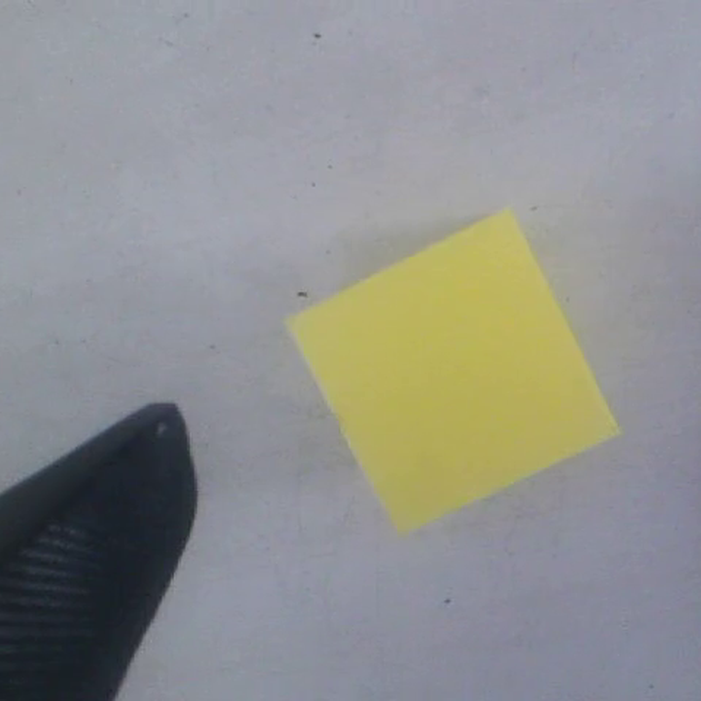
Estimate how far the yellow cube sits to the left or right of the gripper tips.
Right 0.3 cm
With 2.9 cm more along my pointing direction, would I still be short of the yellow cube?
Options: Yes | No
Yes
